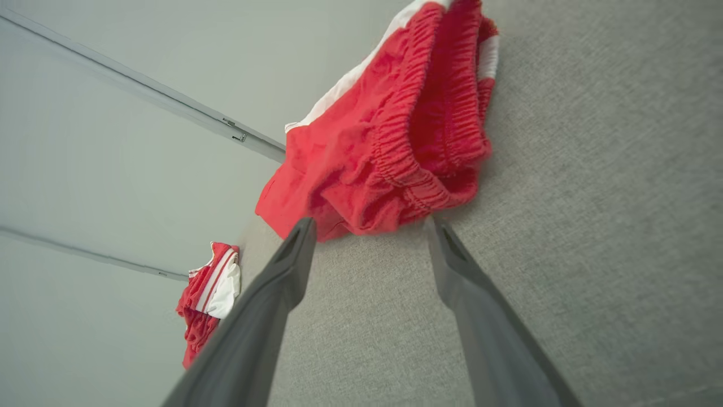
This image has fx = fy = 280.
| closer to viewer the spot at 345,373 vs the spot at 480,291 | The spot at 480,291 |
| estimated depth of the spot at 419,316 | 14.9 centimeters |
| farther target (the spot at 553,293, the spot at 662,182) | The spot at 553,293 |
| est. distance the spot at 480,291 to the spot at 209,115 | 84.6 centimeters |
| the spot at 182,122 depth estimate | 74.2 centimeters |
